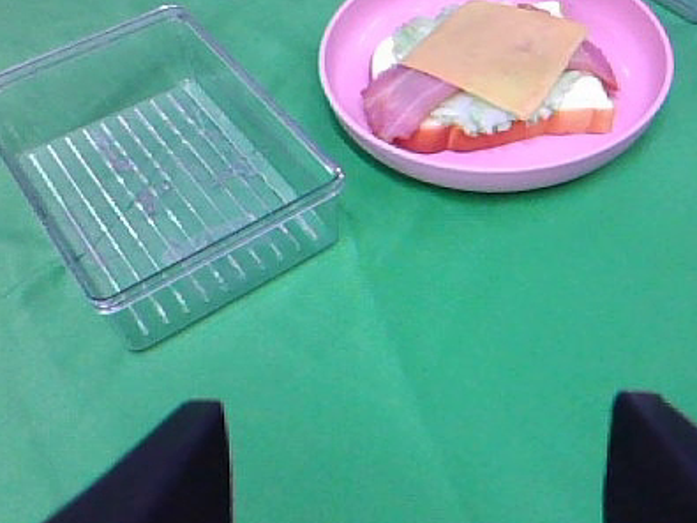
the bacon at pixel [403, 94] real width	2 inches
